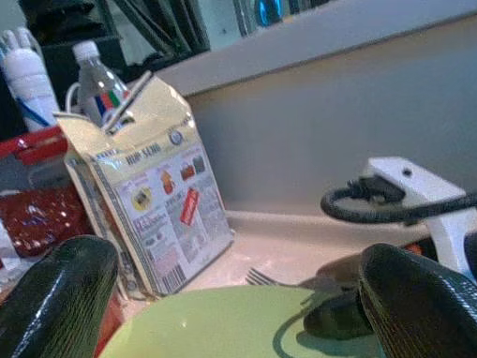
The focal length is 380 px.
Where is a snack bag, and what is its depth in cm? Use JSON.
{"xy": [147, 159], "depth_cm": 40.2}
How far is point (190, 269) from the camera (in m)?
0.452
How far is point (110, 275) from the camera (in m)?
0.093
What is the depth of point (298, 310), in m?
0.319
